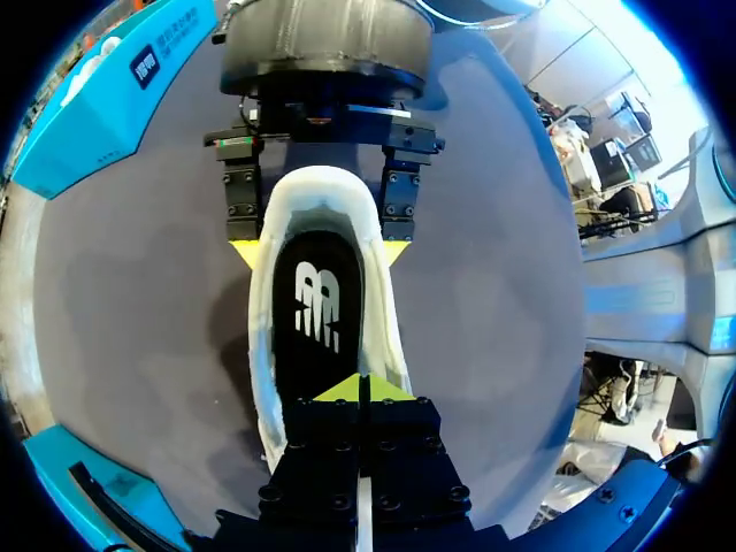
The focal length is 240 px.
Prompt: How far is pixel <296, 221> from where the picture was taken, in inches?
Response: ~4 inches

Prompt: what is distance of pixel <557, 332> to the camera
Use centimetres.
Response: ~25 centimetres

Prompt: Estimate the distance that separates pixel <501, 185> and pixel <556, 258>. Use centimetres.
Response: ~13 centimetres

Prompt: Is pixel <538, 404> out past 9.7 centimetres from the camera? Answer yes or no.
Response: Yes

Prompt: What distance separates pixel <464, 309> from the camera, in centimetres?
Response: ~22 centimetres

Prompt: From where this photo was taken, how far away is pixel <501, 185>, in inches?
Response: ~10 inches

